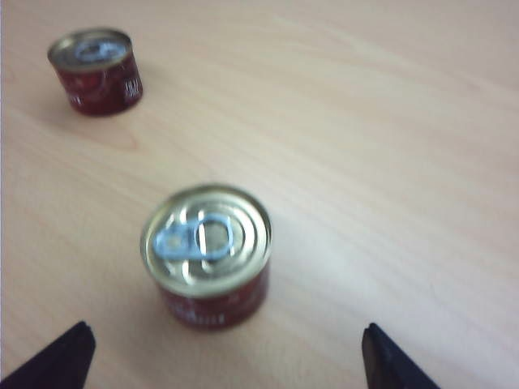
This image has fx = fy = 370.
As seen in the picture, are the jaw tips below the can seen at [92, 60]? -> yes
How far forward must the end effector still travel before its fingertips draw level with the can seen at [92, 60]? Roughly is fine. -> 19 centimetres
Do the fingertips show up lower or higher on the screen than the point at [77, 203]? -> lower
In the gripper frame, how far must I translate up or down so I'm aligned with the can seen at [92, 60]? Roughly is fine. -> up by 3 centimetres
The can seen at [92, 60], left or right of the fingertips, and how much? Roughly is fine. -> left by 11 centimetres
